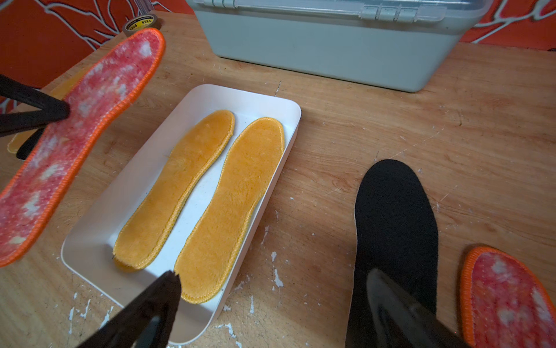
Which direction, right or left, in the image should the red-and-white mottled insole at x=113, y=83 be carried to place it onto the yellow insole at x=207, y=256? right
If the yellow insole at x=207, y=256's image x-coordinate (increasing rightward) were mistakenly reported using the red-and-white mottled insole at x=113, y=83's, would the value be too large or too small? too small
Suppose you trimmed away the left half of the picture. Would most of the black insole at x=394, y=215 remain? yes
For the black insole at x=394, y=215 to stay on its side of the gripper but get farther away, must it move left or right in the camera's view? right
